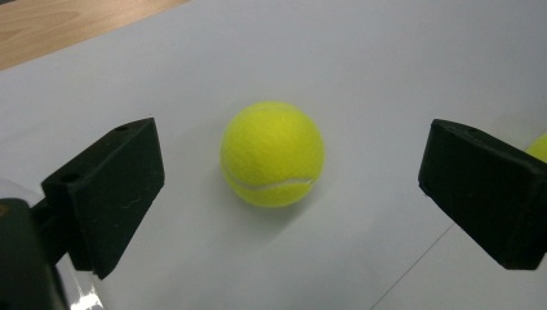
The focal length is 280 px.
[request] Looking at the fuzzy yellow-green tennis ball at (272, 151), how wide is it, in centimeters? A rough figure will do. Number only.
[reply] 6
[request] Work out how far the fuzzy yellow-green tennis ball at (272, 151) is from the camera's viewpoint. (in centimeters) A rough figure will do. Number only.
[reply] 15
